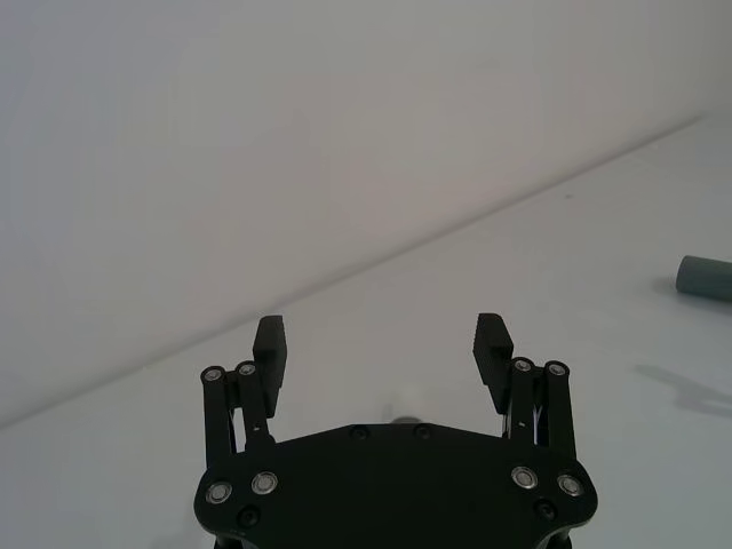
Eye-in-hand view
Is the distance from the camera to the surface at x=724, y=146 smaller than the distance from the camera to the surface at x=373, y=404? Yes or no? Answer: No.
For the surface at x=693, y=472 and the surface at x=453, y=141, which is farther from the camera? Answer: The surface at x=453, y=141.
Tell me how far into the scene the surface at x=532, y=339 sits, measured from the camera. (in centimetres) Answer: 37 centimeters.
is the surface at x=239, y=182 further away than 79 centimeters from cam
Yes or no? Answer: No.
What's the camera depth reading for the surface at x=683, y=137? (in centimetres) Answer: 68 centimeters.
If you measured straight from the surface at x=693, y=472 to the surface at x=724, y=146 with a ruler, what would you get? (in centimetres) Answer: 58 centimeters.
